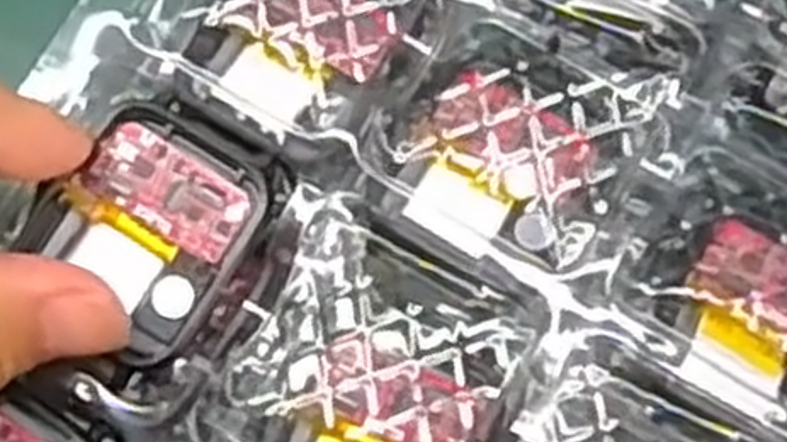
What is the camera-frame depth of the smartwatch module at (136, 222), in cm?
23.3
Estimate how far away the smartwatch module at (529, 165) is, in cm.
23.4
